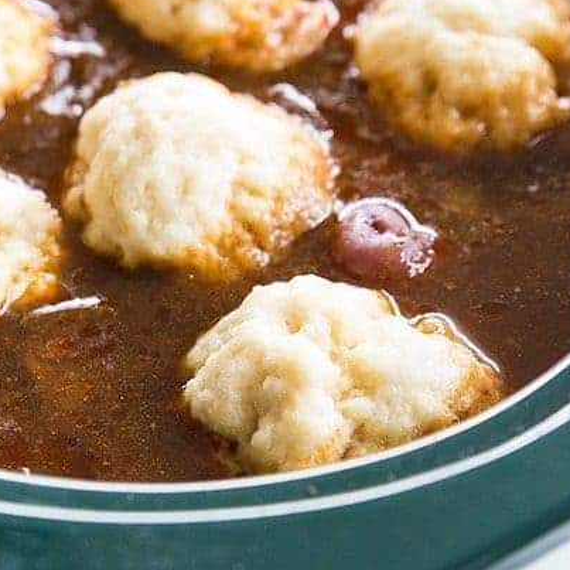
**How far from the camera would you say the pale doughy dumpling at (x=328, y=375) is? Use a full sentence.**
Seen from the camera, the pale doughy dumpling at (x=328, y=375) lies at a depth of 47.0 cm.

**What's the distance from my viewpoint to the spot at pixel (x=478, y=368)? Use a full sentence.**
Along the camera's viewing axis, the spot at pixel (x=478, y=368) is 47.8 cm out.

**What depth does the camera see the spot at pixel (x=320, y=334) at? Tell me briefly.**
The spot at pixel (x=320, y=334) sits 47.6 cm from the camera.

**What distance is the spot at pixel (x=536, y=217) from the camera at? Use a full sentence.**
The distance from the camera to the spot at pixel (x=536, y=217) is 51.4 cm.

